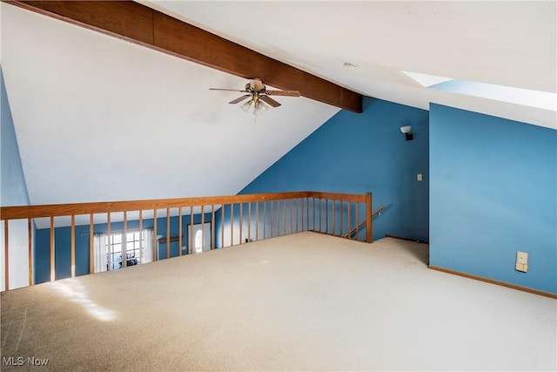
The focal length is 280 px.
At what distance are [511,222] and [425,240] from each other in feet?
6.91

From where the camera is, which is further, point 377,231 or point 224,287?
point 377,231

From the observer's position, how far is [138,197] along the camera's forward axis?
6.70 m

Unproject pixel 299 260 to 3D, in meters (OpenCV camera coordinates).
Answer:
(0.27, 0.94, 3.61)

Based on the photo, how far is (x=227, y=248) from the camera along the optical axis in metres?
4.14

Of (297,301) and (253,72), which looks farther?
(253,72)

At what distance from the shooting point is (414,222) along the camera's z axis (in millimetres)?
4996

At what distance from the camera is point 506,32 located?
1010 mm

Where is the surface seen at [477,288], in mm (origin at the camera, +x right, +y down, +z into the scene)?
(1969, 1017, 2812)

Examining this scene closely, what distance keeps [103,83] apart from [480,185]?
4627 mm

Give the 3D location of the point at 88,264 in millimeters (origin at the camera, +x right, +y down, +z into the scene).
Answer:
(-5469, 2253, 8172)

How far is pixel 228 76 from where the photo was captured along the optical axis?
4344 millimetres

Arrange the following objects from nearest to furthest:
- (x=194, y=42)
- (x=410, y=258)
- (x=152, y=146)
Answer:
(x=194, y=42) < (x=410, y=258) < (x=152, y=146)

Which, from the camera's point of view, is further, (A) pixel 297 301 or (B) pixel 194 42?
(B) pixel 194 42

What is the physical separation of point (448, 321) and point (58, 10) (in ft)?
12.9

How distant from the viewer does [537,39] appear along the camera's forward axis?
102 cm

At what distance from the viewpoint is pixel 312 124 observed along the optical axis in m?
6.56

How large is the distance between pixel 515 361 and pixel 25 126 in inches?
227

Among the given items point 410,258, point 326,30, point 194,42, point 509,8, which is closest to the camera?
point 509,8

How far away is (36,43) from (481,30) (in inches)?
152

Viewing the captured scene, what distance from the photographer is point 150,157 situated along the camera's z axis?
18.1 feet

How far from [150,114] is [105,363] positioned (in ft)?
12.1

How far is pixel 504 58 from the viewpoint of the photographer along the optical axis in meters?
1.29
